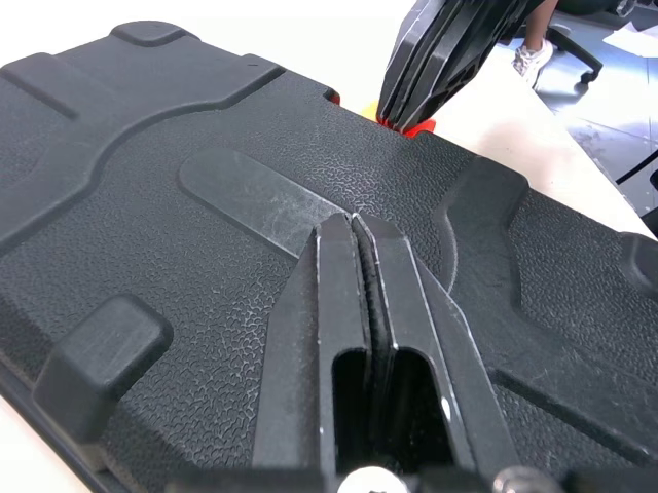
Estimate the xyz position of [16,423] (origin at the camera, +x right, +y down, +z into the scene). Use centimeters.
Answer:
(-10.7, 6.2, 13.6)

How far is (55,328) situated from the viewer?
0.356 feet

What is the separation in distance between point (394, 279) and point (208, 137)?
0.429 feet

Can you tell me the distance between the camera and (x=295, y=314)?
6.2 cm

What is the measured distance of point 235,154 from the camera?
0.530ft

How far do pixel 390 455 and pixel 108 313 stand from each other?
8.5cm

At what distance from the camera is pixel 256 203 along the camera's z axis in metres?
0.14

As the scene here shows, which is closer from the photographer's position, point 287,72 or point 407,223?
point 407,223

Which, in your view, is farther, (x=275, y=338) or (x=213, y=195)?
(x=213, y=195)

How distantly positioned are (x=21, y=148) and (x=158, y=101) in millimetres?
58

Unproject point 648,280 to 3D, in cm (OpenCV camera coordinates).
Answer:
(11.0, 1.3, 13.7)

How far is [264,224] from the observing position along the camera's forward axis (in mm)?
135

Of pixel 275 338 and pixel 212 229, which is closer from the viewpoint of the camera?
pixel 275 338

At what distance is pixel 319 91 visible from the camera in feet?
0.66

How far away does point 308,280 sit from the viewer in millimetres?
68

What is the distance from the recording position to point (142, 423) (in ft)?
0.32

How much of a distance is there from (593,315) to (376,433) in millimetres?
99
